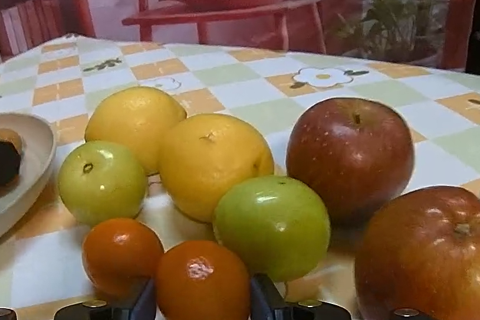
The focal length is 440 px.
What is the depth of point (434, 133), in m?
0.287
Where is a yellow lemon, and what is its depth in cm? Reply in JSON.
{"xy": [208, 153], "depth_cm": 20.2}
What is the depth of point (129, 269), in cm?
17.5
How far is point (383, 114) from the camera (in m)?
0.199
